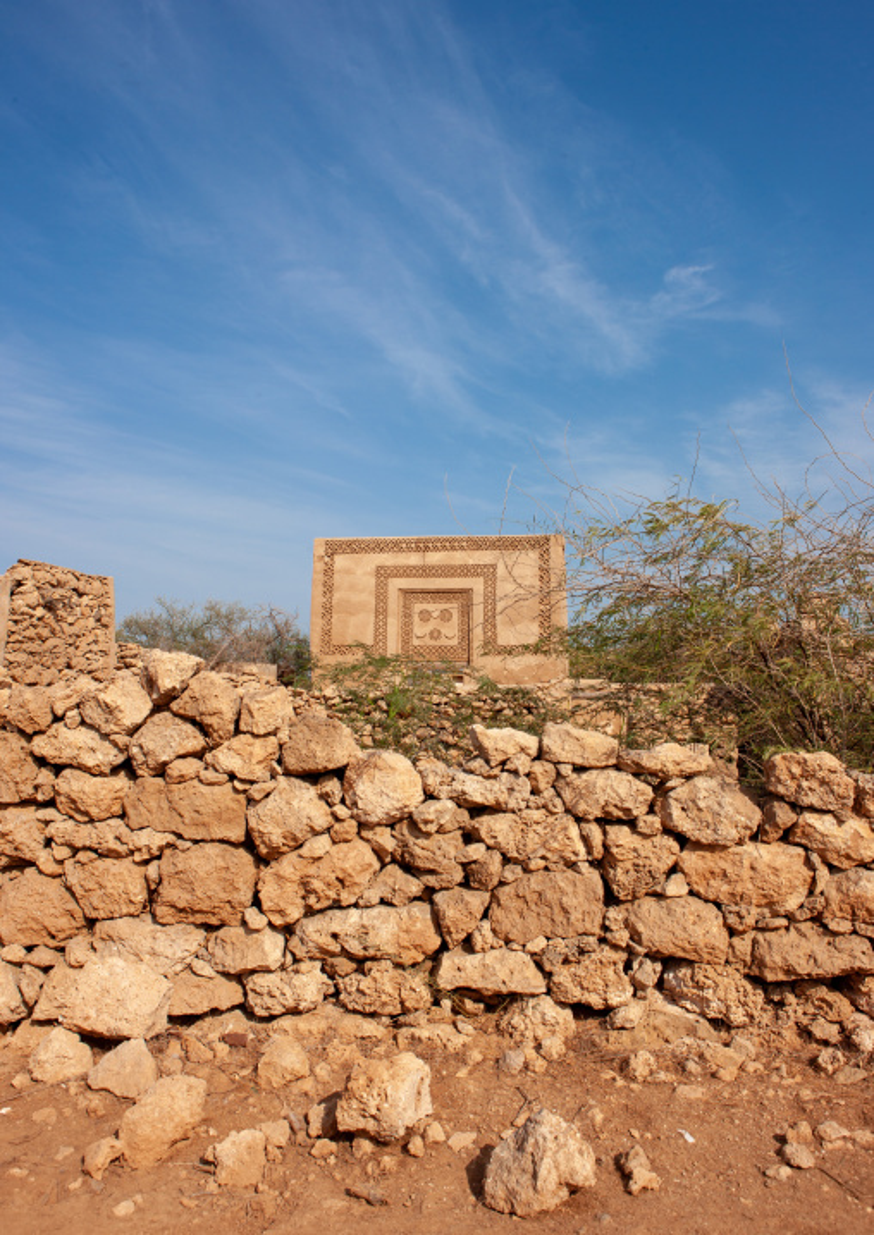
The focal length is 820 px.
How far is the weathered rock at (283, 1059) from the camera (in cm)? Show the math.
Endpoints: (257, 1063), (309, 1063)
Physical size: about 20.1 cm
Apparent size = 309 - 257 = 52 px
Distance from the camera = focal length * physical size / apparent size = 820 * 20.1 / 52 = 317.0 cm
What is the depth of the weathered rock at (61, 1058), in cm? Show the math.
Endpoints: (29, 1058), (93, 1058)
Physical size: about 25.6 cm
Apparent size = 93 - 29 = 64 px
Distance from the camera = focal length * physical size / apparent size = 820 * 25.6 / 64 = 328.0 cm
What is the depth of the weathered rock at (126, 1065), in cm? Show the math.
Endpoints: (90, 1088), (144, 1041)
Physical size: about 27.5 cm
Apparent size = sqrt((144 - 90)^2 + (1088 - 1041)^2) = 72 px
Distance from the camera = focal length * physical size / apparent size = 820 * 27.5 / 72 = 313.2 cm
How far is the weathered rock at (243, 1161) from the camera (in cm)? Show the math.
Endpoints: (243, 1130), (243, 1187)
Physical size: about 18.8 cm
Apparent size = 1187 - 1130 = 57 px
Distance from the camera = focal length * physical size / apparent size = 820 * 18.8 / 57 = 270.5 cm
